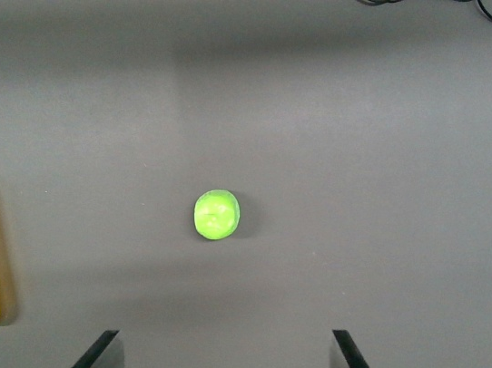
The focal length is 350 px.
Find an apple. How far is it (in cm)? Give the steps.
Position in the image: (218, 215)
Edge pixels: (216, 189), (216, 239)
Span in the image = 239 - 189 = 50 px
Actual span ≈ 7.5 cm
Distance from the camera = focal length * actual span / span in the image = 350 * 7.5 / 50 = 52.5 cm
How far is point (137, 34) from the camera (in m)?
0.54
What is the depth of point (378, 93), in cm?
53.9
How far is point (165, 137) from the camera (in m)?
0.56
